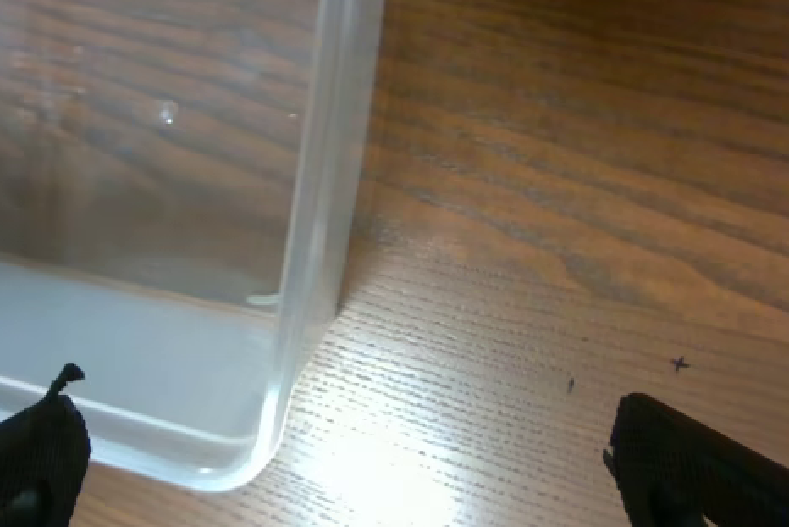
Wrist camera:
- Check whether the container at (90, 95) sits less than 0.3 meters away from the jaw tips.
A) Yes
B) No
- A) Yes
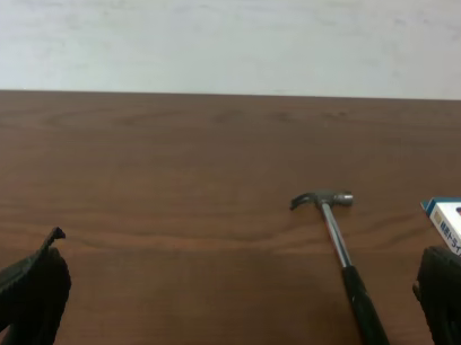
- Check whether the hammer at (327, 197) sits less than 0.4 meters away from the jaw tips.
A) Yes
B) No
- A) Yes
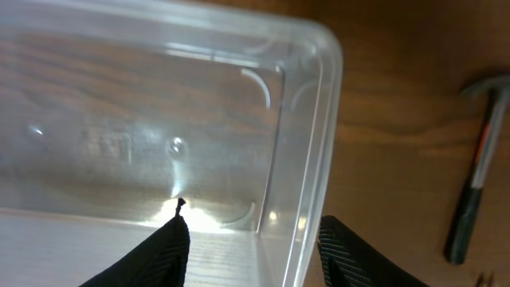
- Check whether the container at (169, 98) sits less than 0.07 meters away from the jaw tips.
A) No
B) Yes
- A) No
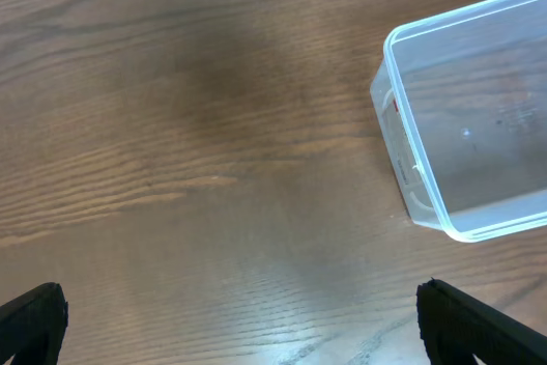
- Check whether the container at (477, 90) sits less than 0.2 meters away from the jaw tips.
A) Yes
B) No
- B) No
